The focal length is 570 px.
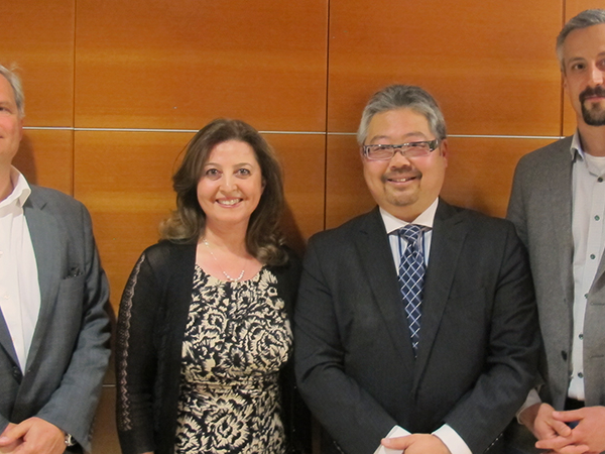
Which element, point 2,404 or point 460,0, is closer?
point 2,404

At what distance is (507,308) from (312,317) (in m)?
0.74

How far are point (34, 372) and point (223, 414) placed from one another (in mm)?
735

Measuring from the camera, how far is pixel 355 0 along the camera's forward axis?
281 centimetres

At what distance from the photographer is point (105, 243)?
2.71m

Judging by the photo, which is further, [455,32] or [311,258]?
[455,32]

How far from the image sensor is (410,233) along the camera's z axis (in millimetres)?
2278

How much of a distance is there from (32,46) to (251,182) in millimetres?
1268

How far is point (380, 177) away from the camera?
90.9 inches

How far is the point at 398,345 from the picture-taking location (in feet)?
6.95

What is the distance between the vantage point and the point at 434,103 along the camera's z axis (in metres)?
2.40

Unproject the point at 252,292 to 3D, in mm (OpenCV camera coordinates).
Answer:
(-206, 268, 2327)

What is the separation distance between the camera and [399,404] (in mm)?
2111

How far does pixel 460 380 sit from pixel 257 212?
110 cm

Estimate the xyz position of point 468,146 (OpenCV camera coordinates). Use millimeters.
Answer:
(842, -408, 2926)

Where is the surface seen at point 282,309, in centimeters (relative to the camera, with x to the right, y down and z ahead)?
(-8, 34, 236)

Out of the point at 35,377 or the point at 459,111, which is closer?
the point at 35,377

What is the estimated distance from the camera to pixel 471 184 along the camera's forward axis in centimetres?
294

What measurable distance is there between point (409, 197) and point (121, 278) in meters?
1.43

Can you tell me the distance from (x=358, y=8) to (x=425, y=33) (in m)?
0.36

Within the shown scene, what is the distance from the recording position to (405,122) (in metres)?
2.33
